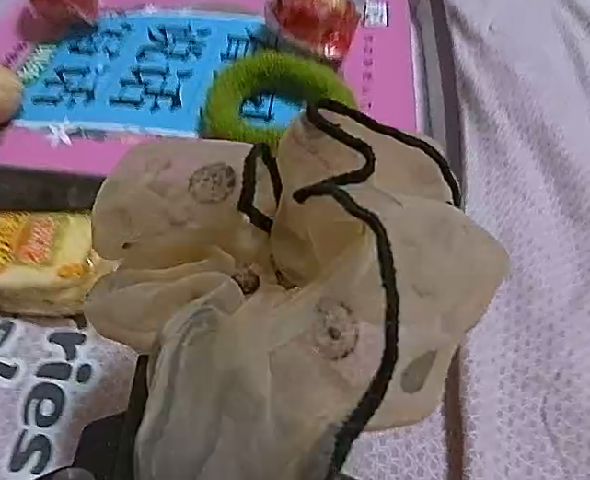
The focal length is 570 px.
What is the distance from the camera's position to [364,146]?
0.103 metres

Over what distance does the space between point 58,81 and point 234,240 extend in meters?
0.257

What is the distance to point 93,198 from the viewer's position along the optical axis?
221mm

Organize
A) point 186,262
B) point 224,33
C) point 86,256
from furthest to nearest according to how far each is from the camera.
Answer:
point 224,33
point 86,256
point 186,262

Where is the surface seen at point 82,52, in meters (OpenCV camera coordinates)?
(-0.130, -0.118, 0.320)

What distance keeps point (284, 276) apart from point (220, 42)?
0.263 m

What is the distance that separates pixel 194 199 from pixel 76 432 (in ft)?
0.385

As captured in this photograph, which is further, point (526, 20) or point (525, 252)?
point (526, 20)

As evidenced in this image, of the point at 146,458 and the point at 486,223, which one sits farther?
the point at 486,223

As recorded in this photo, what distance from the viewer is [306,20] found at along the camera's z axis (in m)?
0.286

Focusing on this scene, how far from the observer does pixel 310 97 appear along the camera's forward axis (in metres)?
0.281

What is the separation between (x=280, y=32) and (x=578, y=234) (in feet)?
0.606

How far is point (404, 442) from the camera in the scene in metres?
0.178

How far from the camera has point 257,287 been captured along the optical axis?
0.093 m

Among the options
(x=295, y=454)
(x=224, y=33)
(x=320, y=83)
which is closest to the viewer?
(x=295, y=454)

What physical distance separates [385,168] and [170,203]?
40 mm

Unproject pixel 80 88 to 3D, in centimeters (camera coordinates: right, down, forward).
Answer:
(-12.0, -8.6, 29.6)

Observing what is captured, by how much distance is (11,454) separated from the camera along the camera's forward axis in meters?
0.167

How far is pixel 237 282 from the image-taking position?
0.306 feet

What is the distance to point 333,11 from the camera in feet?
0.935

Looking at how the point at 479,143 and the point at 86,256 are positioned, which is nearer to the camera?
the point at 86,256

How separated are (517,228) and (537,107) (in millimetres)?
94

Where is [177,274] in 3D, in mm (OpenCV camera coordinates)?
(-20, 6, 97)
